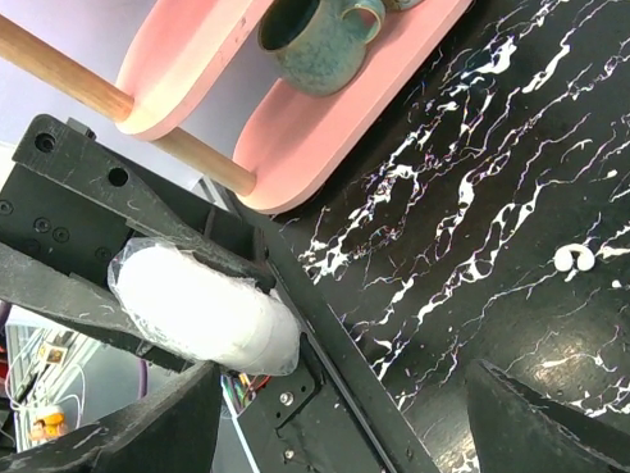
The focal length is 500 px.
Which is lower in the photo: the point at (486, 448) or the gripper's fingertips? the point at (486, 448)
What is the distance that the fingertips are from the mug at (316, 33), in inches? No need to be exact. 18 in
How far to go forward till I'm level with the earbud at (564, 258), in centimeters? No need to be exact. 20 cm
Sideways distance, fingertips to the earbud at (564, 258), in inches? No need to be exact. 7 in to the right
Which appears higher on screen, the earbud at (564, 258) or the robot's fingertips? the earbud at (564, 258)
